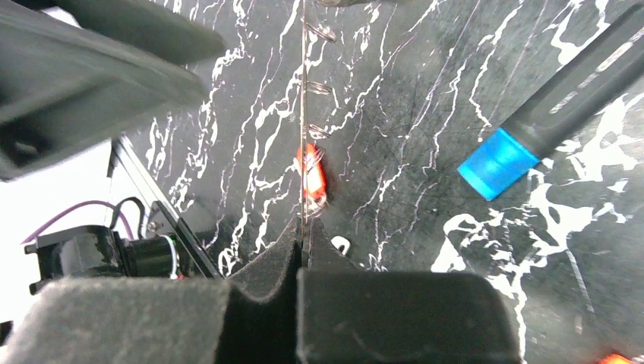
Query: Which way would a fan aimed from the blue-capped black marker at pixel [604, 68] at the blue cap at pixel [500, 162] push the air, left or right as seen by the camera?
A. right
B. left
Result: B. left
Query: If you rotated this photo by 180 degrees, would the blue-capped black marker at pixel [604, 68] be the higher of the two, compared with the blue cap at pixel [500, 162]?
A. yes
B. no
Result: B. no
